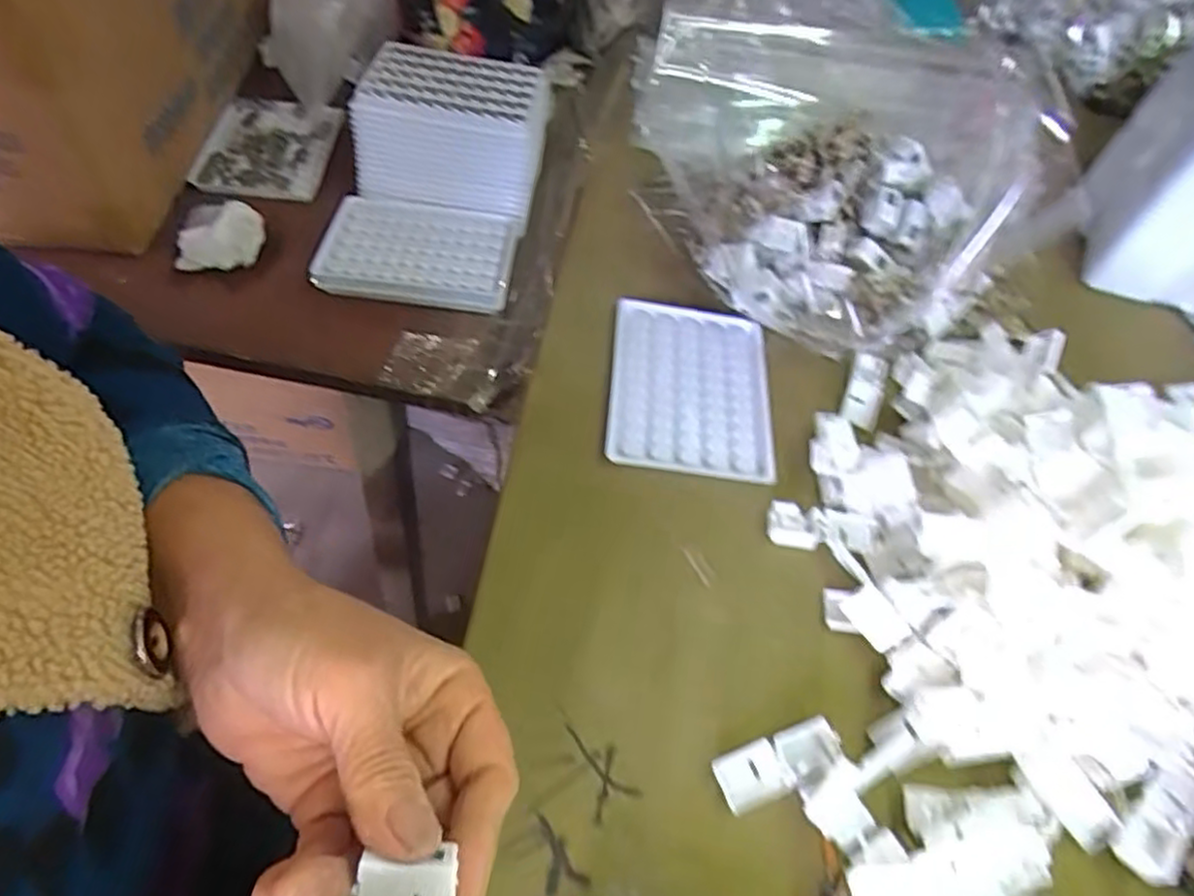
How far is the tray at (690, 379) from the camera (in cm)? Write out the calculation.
Edges: (688, 307), (688, 474)
Physical span ≈ 9.9 cm
Span in the image = 474 - 307 = 167 px
Focal length ≈ 710 px
Distance = focal length × physical span / span in the image = 710 × 9.9 / 167 = 42.1 cm
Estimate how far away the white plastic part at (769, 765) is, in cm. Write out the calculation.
Edges: (720, 789), (839, 738)
Physical span ≈ 5.5 cm
Span in the image = √((839 - 720)² + (789 - 738)²) = 129 px
Distance = focal length × physical span / span in the image = 710 × 5.5 / 129 = 30.3 cm
